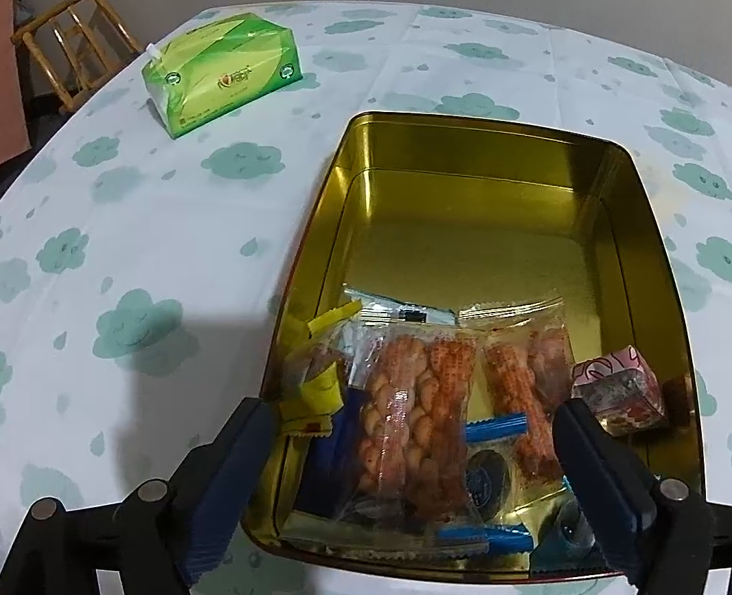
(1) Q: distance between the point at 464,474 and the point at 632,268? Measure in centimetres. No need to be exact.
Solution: ~16 cm
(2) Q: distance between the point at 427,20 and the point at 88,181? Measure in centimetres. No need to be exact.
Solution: ~42 cm
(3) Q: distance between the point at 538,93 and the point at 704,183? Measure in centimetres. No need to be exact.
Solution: ~17 cm
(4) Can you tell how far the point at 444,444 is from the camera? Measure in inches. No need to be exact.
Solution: The point at 444,444 sits about 6 in away.
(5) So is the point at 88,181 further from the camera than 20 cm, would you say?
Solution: yes
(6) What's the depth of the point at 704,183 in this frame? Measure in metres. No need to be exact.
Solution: 0.27 m.
